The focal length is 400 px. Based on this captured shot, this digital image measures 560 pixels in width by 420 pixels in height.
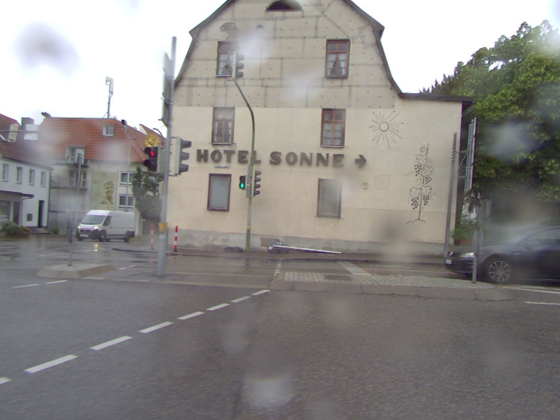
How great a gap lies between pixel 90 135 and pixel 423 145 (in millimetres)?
43038

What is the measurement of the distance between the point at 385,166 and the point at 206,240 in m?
8.61

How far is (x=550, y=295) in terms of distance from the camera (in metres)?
7.96

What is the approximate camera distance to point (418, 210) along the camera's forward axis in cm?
1785

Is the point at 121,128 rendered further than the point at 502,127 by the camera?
Yes

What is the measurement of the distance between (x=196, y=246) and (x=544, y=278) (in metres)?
13.0

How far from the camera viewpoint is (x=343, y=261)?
17.9m

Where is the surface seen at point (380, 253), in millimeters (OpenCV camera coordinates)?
(4265, 1837, 17697)

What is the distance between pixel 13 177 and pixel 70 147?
20.2m

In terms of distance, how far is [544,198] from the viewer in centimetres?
2084

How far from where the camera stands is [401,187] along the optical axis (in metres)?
17.9

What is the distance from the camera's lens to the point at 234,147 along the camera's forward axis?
18.5m

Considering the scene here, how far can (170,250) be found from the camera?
1641cm

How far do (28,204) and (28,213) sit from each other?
2.41ft

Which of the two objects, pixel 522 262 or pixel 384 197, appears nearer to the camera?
pixel 522 262

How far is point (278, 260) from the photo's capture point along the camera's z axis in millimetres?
18025

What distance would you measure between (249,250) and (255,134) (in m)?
5.15

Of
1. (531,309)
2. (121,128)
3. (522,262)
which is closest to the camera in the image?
(531,309)

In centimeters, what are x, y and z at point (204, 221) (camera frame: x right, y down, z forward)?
(-354, 49, 1844)

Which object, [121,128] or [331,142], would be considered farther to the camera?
[121,128]

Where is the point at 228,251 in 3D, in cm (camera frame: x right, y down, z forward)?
(-229, 175, 1754)

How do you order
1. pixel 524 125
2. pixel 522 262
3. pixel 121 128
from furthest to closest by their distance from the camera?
pixel 121 128 > pixel 524 125 > pixel 522 262

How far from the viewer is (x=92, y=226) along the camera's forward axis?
29.4m
